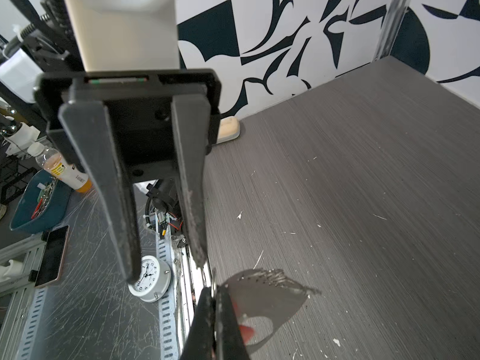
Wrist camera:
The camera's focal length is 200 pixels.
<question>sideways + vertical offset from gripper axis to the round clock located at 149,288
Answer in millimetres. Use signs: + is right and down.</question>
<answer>[-129, 286]</answer>
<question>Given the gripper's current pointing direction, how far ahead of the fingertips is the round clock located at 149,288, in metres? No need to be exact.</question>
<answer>0.22</answer>
